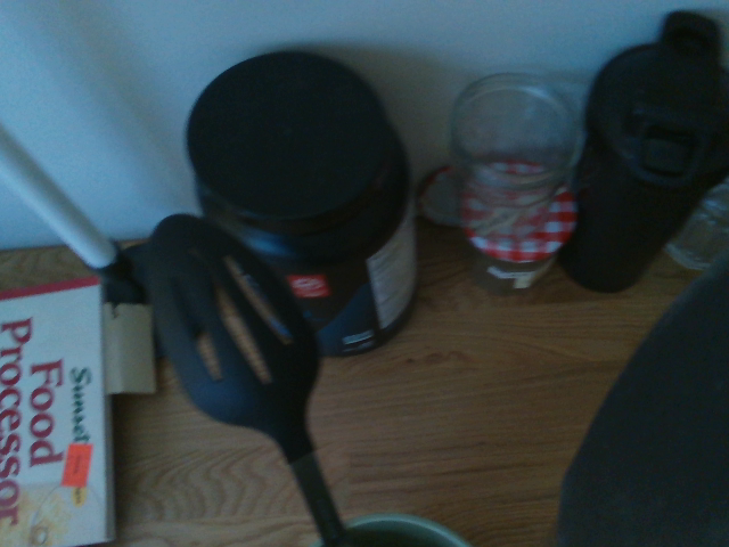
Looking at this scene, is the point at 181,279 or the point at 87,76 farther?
the point at 87,76

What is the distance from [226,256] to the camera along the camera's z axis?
32.0cm

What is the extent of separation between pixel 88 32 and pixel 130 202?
0.621 ft

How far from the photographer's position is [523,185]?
1.372 ft

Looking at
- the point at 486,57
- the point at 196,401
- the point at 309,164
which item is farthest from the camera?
the point at 486,57

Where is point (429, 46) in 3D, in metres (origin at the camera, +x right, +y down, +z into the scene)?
(0.039, -0.135, 0.422)

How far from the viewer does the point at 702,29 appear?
15.35 inches

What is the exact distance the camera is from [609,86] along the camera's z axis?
1.334ft

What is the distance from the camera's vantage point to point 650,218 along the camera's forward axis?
1.408ft

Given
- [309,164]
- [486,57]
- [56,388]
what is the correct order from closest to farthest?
[309,164]
[486,57]
[56,388]

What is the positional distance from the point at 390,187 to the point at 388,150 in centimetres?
2.2

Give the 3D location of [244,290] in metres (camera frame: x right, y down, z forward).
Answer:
(-0.057, 0.011, 0.322)

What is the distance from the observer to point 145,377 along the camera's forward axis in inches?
20.92

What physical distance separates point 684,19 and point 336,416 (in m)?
0.348

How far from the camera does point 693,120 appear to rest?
0.369m

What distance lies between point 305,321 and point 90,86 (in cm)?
22.9

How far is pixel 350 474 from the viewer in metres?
0.505

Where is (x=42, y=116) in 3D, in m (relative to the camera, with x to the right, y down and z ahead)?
(-0.212, -0.099, 0.458)

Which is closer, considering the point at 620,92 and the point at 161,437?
the point at 620,92

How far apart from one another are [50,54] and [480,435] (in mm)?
380

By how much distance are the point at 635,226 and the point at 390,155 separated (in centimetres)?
17.5

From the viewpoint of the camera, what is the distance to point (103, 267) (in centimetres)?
49.1

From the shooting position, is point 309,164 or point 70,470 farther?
point 70,470
